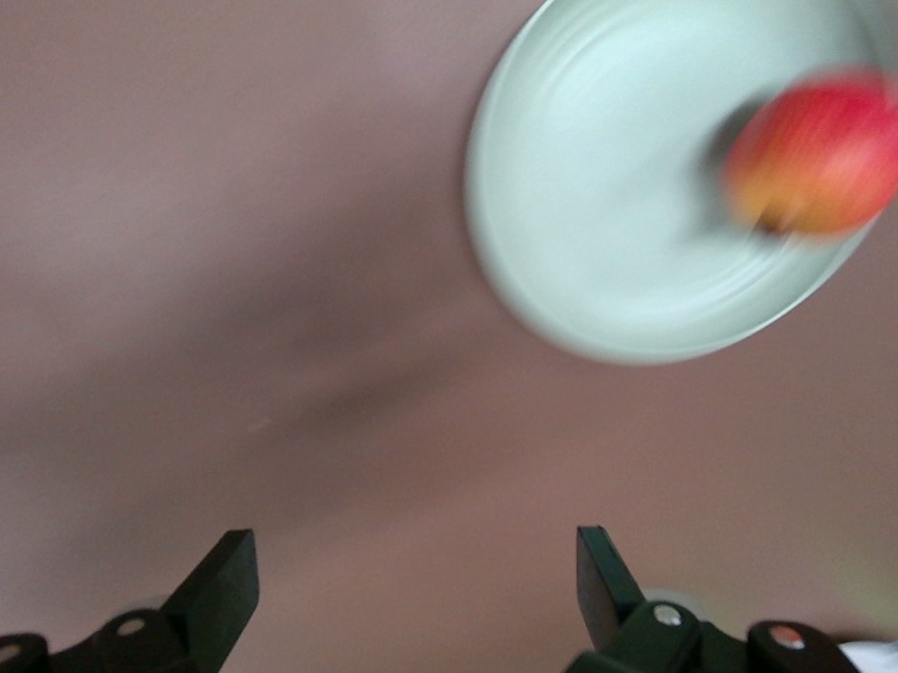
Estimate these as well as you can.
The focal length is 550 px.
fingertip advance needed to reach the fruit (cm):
10.3
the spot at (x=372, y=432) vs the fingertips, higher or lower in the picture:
higher
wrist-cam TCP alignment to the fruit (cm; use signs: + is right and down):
[18.5, -13.5]
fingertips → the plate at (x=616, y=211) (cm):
22.6
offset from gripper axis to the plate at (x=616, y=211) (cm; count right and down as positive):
[10.7, -11.5]
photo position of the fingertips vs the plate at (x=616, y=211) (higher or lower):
lower
